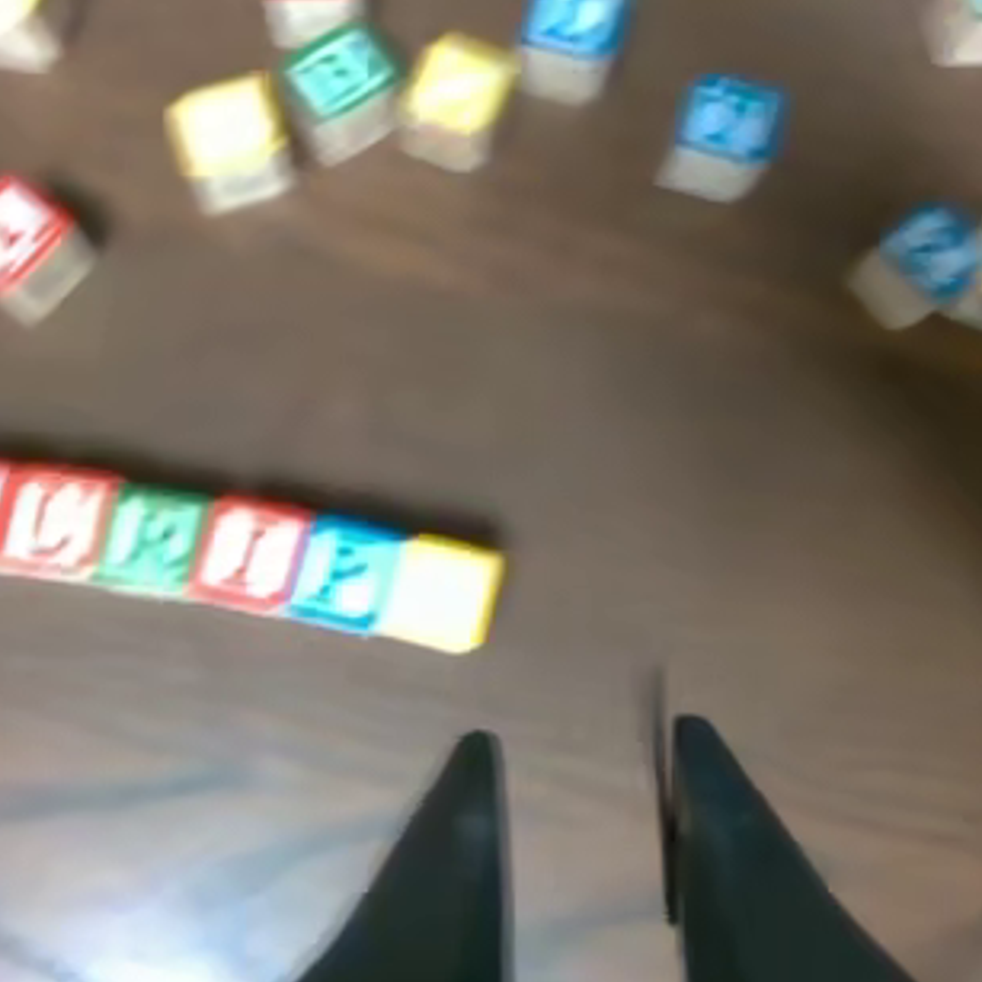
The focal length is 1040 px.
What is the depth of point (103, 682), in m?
0.342
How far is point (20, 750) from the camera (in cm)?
33.4
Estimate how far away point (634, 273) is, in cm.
39.2
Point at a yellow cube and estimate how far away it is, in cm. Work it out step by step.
Position in the image: (439, 590)
Opposite edges: (427, 648), (455, 543)
Size in pixels = sqrt((455 - 427)**2 + (648 - 543)**2) = 109 px
Actual size ~ 3.4 cm
Depth = focal length * actual size / size in pixels = 1040 * 3.4 / 109 = 32.4 cm
